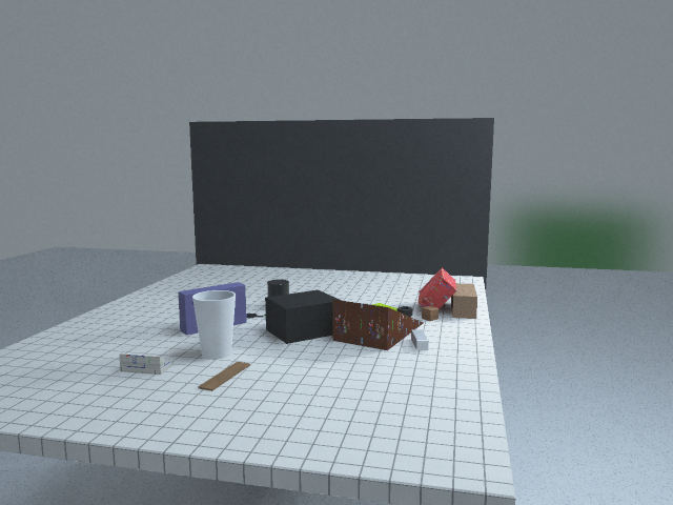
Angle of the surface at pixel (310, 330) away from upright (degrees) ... 0
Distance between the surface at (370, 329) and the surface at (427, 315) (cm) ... 22.5
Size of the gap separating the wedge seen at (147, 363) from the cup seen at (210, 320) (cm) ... 5.7
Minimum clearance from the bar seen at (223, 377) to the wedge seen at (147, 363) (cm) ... 9.4
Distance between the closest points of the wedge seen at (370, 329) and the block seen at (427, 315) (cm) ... 1.8
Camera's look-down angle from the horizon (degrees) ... 10
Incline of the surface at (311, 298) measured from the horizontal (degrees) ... 0
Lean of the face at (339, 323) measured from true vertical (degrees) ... 0
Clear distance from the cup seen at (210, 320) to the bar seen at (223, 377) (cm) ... 3.9
